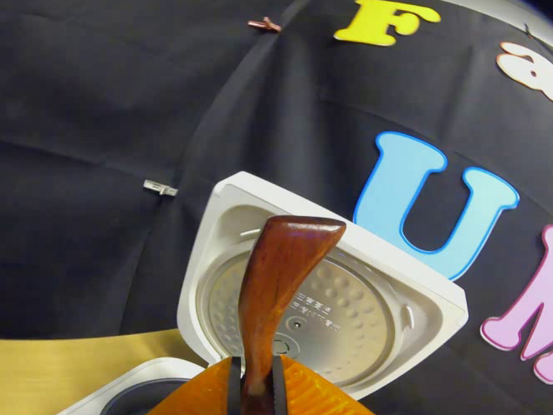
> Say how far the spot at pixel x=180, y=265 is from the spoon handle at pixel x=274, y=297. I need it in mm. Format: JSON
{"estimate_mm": 676}
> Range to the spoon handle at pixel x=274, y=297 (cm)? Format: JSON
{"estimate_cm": 9.9}
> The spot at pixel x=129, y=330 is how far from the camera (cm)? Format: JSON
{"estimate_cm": 77.0}
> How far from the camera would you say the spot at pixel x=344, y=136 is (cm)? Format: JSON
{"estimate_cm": 58.6}
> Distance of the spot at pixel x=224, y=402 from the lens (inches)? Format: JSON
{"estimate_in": 2.9}
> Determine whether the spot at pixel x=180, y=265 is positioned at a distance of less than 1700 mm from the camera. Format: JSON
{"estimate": true}
